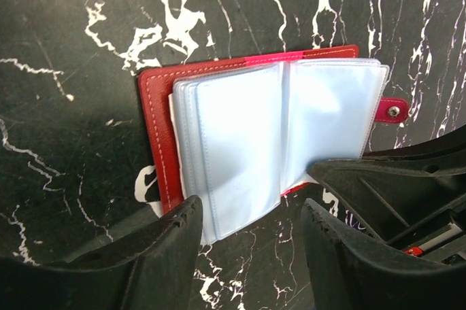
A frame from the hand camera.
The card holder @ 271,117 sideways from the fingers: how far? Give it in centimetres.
right by 1.2cm
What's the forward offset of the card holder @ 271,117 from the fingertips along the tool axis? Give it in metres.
about 0.049m
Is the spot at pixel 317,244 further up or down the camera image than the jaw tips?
down
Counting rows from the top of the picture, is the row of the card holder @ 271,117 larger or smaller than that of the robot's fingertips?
smaller
